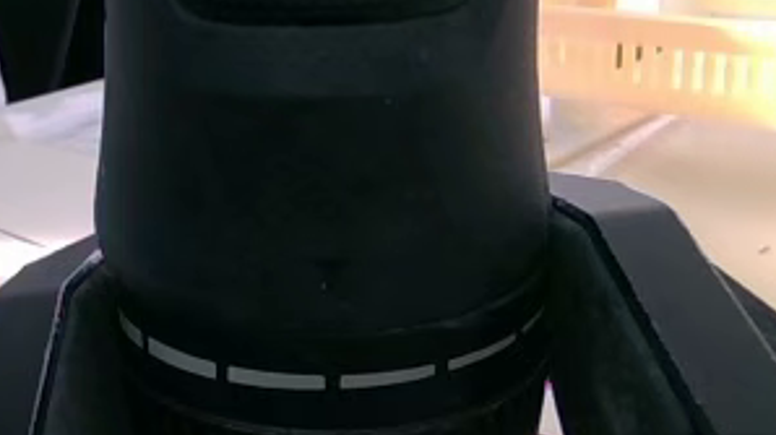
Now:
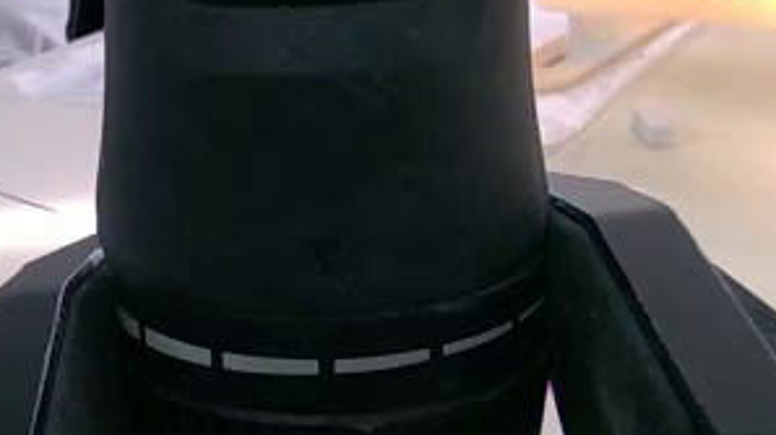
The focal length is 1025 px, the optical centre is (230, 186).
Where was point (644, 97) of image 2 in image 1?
hidden
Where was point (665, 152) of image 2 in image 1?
hidden
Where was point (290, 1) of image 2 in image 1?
moved
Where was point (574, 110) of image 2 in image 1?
hidden
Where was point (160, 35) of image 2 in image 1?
on the gripper
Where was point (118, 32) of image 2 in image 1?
on the gripper
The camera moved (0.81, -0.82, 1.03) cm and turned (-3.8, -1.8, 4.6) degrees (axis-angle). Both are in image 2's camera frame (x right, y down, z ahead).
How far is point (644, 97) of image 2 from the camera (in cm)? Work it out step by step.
Same point in image 1: hidden, so can't triangulate
Depth ≈ 46.3 cm
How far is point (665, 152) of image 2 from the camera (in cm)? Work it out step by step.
Same point in image 1: hidden, so can't triangulate
Depth ≈ 42.1 cm
